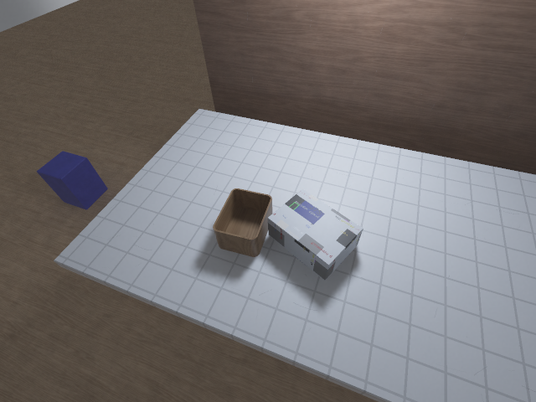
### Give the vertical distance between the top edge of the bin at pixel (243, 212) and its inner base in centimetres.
6.3

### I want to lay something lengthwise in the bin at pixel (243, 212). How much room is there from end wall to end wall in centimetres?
11.2

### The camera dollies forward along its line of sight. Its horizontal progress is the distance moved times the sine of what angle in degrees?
40

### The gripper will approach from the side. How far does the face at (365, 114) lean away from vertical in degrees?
0

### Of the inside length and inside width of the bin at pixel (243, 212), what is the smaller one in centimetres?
8.7

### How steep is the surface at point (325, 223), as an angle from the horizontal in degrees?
0

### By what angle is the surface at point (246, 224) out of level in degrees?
0

